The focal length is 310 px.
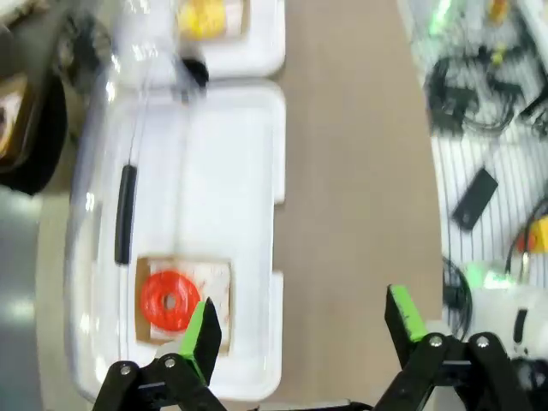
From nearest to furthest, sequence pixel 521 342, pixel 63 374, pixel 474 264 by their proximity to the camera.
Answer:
pixel 521 342 → pixel 63 374 → pixel 474 264

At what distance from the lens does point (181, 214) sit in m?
0.455

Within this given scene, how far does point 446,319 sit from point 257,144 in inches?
18.94

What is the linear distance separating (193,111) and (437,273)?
0.466m

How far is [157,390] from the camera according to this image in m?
0.088

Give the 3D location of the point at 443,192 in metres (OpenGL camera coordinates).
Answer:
(0.361, 0.038, -0.589)

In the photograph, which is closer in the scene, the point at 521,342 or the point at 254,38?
the point at 521,342

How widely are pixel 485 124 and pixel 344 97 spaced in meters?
0.384

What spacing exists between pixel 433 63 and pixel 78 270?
87.9 centimetres

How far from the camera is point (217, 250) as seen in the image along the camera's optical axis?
1.448 ft

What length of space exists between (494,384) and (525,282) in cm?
58.4

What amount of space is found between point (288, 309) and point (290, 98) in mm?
328

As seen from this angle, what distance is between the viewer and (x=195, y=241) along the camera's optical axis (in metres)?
0.446

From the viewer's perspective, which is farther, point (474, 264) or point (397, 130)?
point (474, 264)

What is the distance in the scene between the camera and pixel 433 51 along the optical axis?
65.0 cm

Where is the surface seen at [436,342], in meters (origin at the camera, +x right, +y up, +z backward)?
(0.057, -0.046, -0.091)

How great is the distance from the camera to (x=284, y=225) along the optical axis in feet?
1.474

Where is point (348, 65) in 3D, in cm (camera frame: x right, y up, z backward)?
(13.2, 25.1, -49.0)

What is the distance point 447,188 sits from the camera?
0.591m

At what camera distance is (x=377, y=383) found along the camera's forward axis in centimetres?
39.3

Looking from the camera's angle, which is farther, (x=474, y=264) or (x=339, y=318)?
(x=474, y=264)

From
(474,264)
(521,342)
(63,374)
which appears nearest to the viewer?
(521,342)

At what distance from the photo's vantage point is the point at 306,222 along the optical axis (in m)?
0.448
